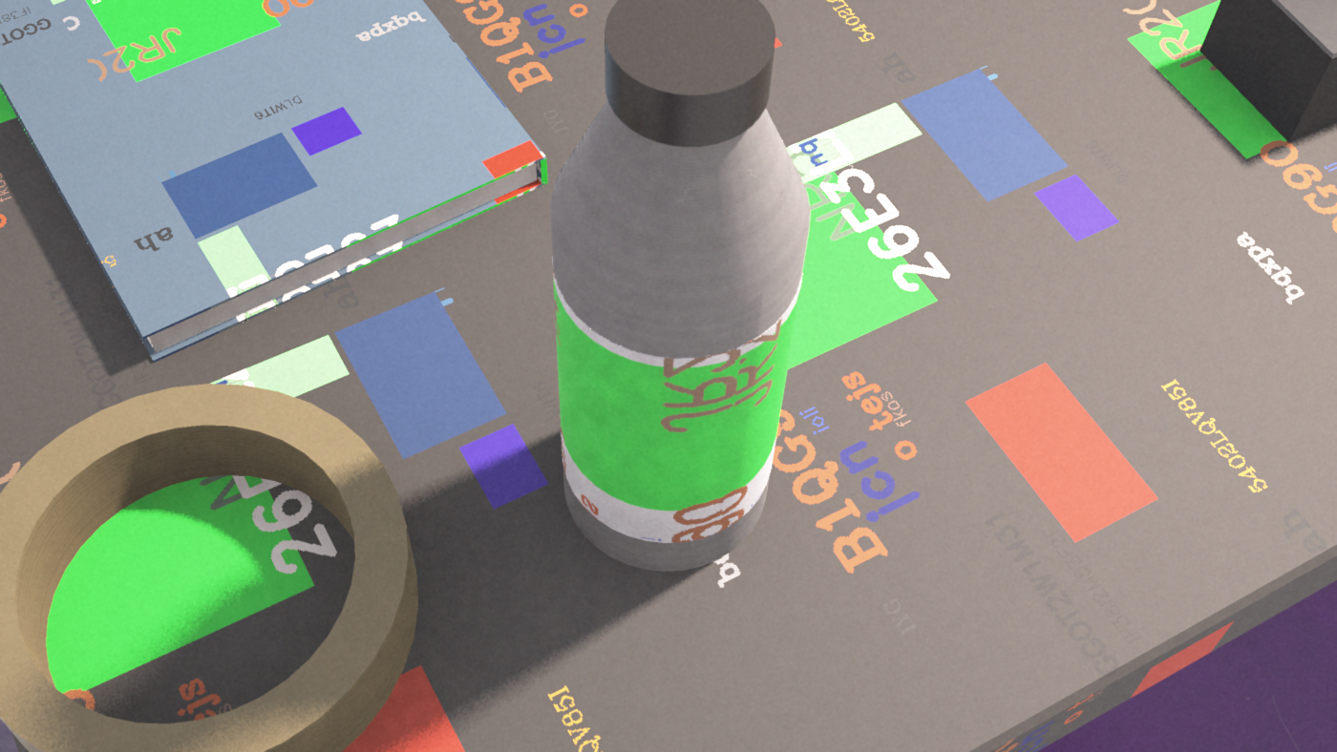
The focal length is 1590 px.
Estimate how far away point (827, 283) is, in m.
0.443
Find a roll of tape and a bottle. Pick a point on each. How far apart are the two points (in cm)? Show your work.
Roll of tape: at (163, 457), depth: about 39.1 cm
Bottle: at (676, 284), depth: about 29.9 cm
Offset in the image plane: about 13.1 cm
Depth offset = 39.1 - 29.9 = 9.2 cm
Distance = sqrt(offset in the image plane^2 + depth offset^2) = sqrt(13.1^2 + 9.2^2) = 16.0 cm
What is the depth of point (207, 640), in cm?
37.8
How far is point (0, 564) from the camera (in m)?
0.361
